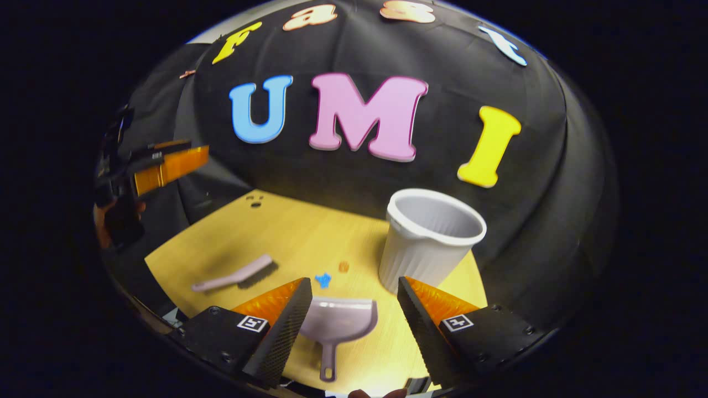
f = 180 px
Q1. What's the extra depth of the point at (329,217) beyond the point at (421,151)?
A1. 22.4 centimeters

Q2. Which is closer to where the photo was taken from, the point at (352,235) or the point at (402,114)?
A2. the point at (402,114)

Q3. How much distance separates the camera from the point at (253,287)?
A3. 36.4 centimeters

